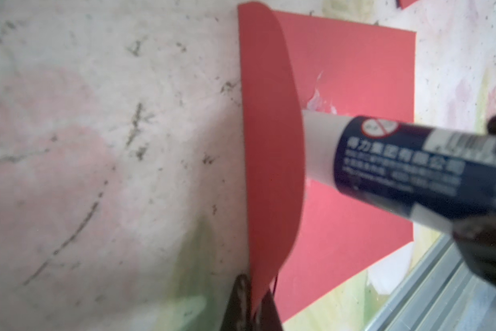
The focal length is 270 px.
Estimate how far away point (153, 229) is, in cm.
7.7
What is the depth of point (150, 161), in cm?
7.5
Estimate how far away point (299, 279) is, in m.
0.114
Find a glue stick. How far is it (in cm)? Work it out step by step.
Location: (435, 175)
Edges: (462, 219), (475, 134)
Size in the image = sqrt((475 - 462)^2 + (219 - 134)^2) = 86 px
True size: about 1.9 cm
Distance = focal length * true size / size in the image = 270 * 1.9 / 86 = 6.0 cm
